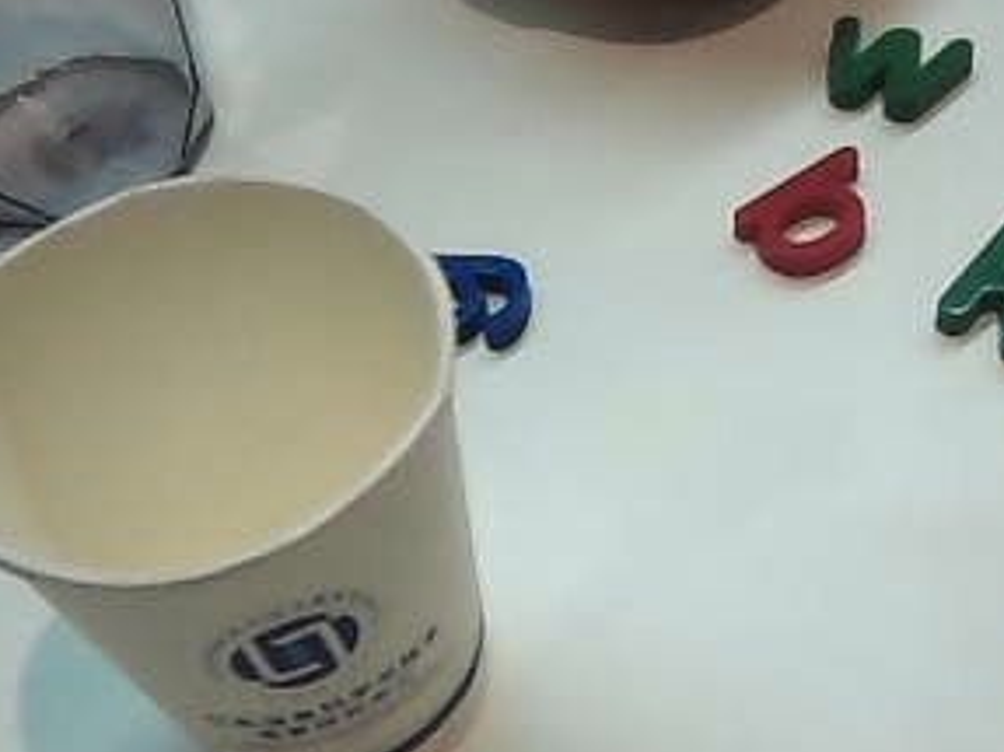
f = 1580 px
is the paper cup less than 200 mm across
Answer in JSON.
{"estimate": true}
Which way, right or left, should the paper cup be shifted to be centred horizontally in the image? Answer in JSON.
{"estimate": "right"}
